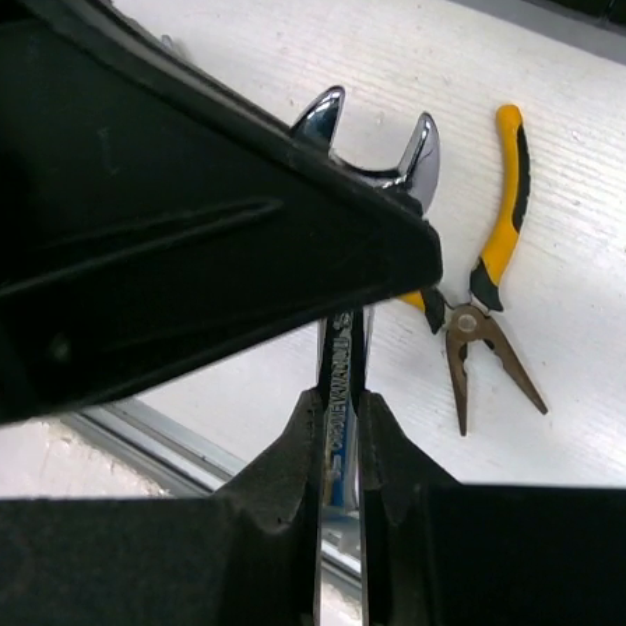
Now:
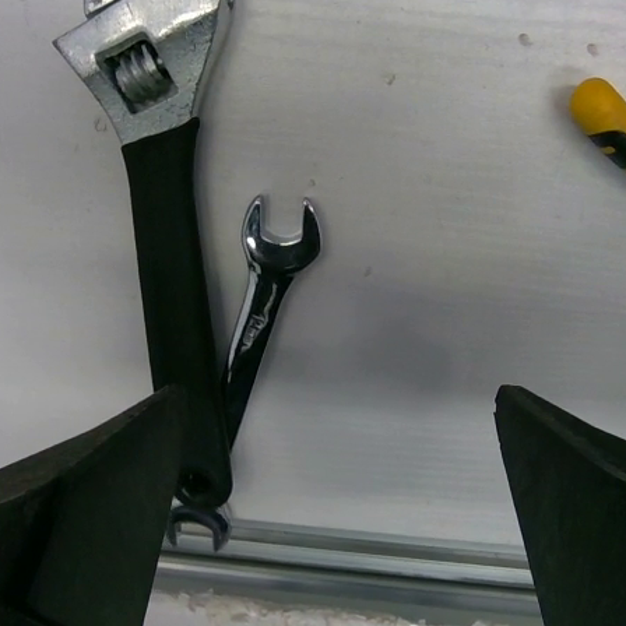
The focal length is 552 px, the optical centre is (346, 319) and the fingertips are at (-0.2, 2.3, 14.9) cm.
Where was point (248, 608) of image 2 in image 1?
[73, 436]
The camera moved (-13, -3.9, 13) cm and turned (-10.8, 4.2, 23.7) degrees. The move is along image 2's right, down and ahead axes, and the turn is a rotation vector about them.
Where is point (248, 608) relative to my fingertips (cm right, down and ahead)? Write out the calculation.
In image 1: (73, 436)
Lens distortion: small
Corrected for the turn = (73, 436) rotated by (10.8, -4.2, -23.7) degrees = (84, 442)
Disparity in y = 442 - 608 = -166 px
Pixels from centre = 442 - 319 = 123 px
Depth = (focal length * move down - pixels from centre * move ahead) / disparity = (552 * (-3.9) - 123 * 13) / (-166) = (-2152.8 - 1599) / (-166) = -3751.8 / (-166) = 22.6 cm
Right of the camera ≈ -4.1 cm
Down from the camera ≈ 12.0 cm
From the fingertips = (right, down, depth) - fingertips = (-4.1, 12.0, 22.6) - (-0.2, 2.3, 14.9) = (-3.9, 9.7, 7.7) cm
Between the fingers? no
